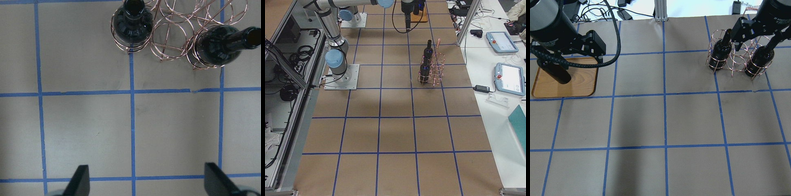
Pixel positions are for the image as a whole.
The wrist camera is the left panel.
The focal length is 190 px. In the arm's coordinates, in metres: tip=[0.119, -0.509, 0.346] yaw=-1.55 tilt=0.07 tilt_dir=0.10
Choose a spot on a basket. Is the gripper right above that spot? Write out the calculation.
Basket: pixel (171, 37)
Going straight down, the gripper lands at: (137, 116)
Gap right in the image ≈ 0.092 m
Gap up in the image ≈ 0.204 m
Image right, in the arm's axes = (cos(yaw), sin(yaw)) = (cos(-1.55), sin(-1.55)) = (0.021, -1.000)
Image up, in the arm's axes = (-sin(yaw), cos(yaw)) = (1.000, 0.021)
Move = gap right × image right + gap up × image up = 0.092 × (0.021, -1.000) + 0.204 × (1.000, 0.021) = (0.206, -0.088) m
Target = tip + move = (0.119, -0.509) + (0.206, -0.088) = (0.325, -0.597) m
Length of the move = √(0.206² + (-0.088)²) = 0.224 m
Lined up (within 0.02 m)? 0.224 ≥ 0.02, so no
